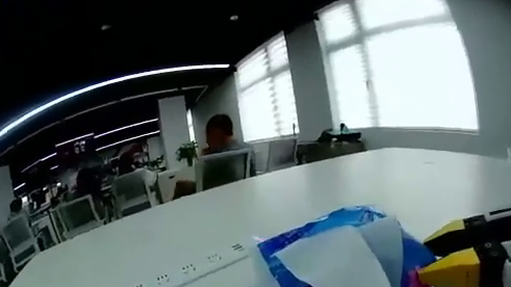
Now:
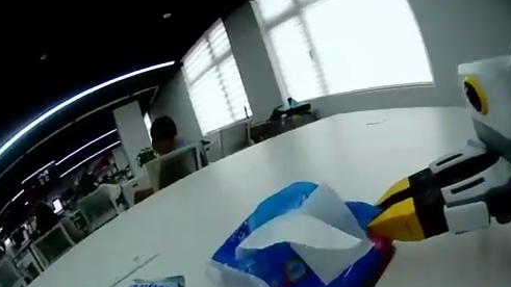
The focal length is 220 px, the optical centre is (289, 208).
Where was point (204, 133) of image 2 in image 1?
[246, 141]
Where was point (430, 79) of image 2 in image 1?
[475, 127]
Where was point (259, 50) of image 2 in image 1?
[317, 70]
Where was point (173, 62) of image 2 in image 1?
[227, 66]
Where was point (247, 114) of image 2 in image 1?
[294, 131]
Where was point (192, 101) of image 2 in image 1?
[239, 107]
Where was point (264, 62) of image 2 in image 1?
[320, 84]
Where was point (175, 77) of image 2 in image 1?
[226, 81]
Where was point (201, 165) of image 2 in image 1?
[249, 173]
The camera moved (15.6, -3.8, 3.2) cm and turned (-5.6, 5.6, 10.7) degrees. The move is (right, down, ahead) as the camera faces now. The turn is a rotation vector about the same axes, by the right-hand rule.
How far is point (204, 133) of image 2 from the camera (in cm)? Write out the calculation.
Same point in image 1: (246, 141)
Lens distortion: too large to triangulate
Depth by eye ~ 412.9 cm
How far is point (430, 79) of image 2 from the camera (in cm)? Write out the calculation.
Same point in image 1: (475, 127)
Lens distortion: too large to triangulate
Depth by eye ~ 133.9 cm
